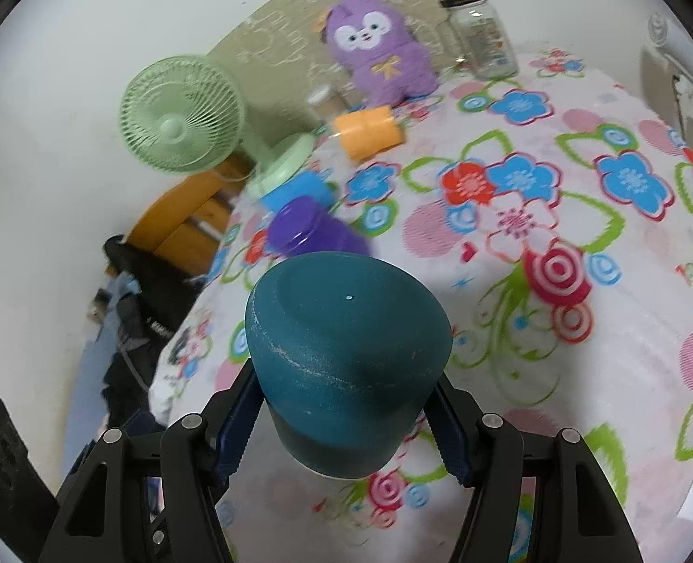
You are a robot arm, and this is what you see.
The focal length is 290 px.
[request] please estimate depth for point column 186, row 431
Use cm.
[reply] The distance between the lens and point column 186, row 431 is 6.1 cm.
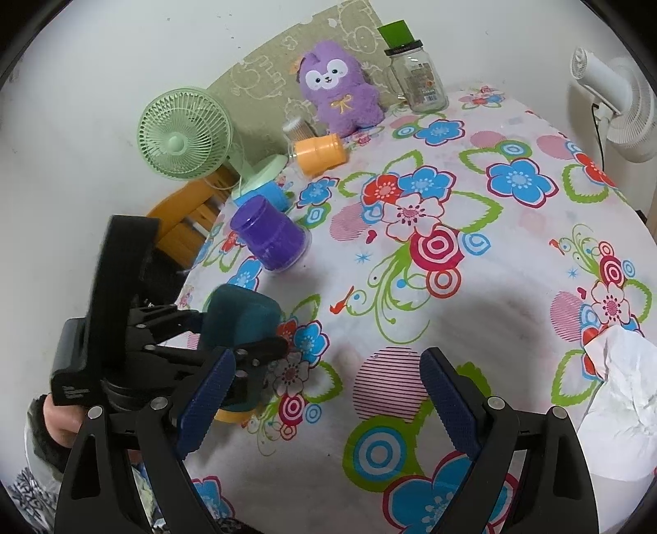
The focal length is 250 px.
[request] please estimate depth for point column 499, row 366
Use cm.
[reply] The distance between the lens and point column 499, row 366 is 12.9 cm.
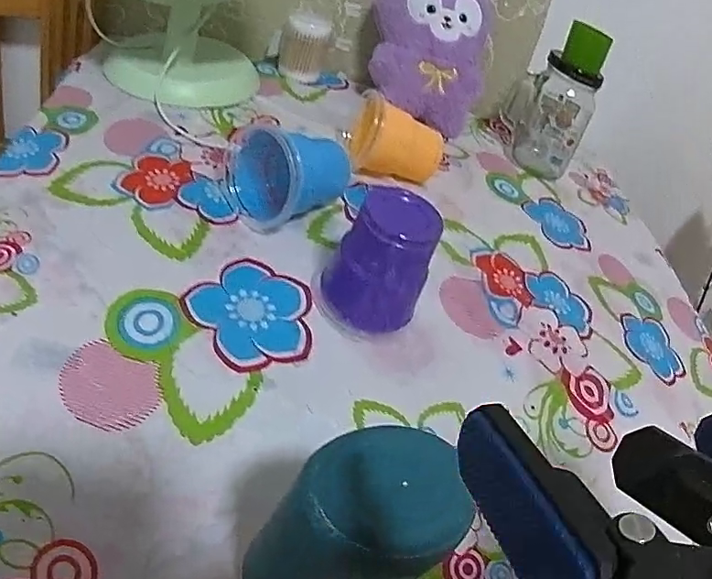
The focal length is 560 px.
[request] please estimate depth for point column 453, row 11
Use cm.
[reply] The distance between the lens and point column 453, row 11 is 57.9 cm.
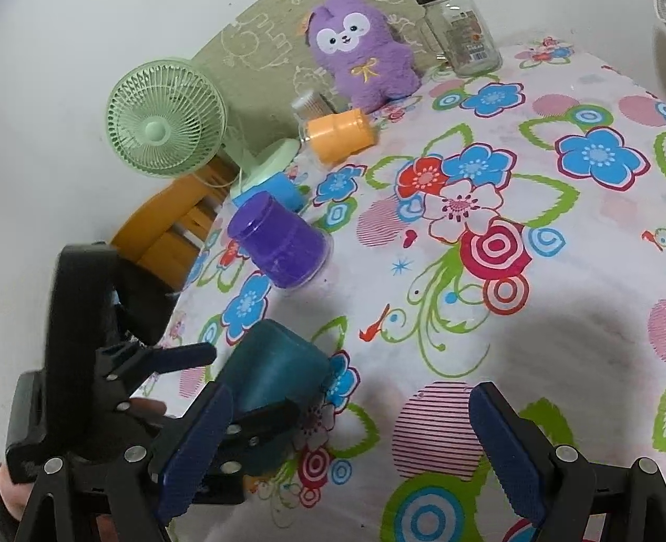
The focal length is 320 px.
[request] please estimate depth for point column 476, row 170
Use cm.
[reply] The distance between the lens and point column 476, row 170 is 25.2 cm.
